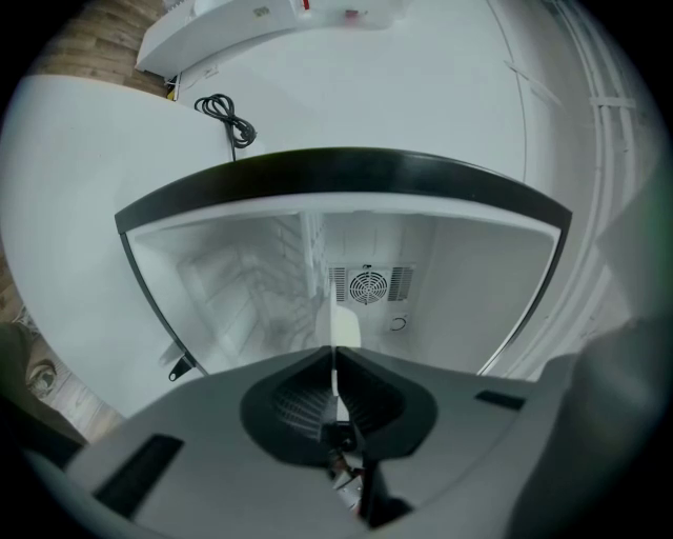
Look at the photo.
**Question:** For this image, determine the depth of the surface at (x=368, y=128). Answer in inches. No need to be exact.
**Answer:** 14

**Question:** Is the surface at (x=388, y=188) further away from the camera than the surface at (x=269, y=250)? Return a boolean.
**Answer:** False

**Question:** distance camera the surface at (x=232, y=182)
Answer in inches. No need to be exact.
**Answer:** 3

